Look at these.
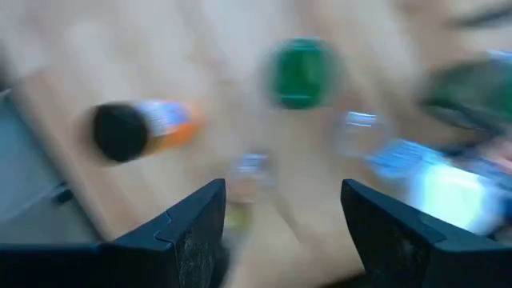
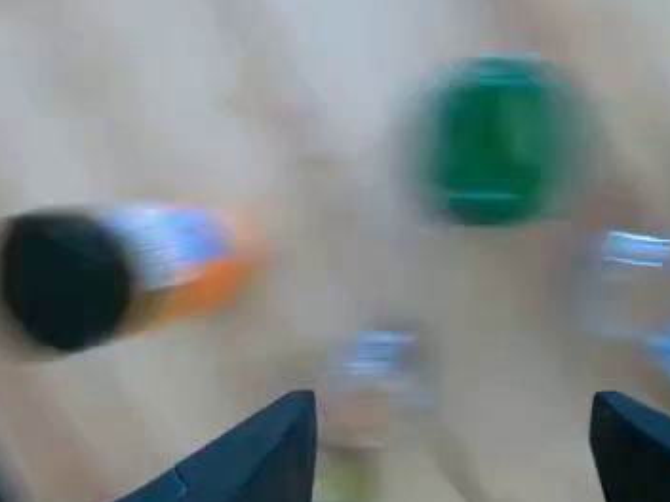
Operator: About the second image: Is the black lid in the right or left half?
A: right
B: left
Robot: B: left
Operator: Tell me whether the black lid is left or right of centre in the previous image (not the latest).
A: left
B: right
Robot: A: left
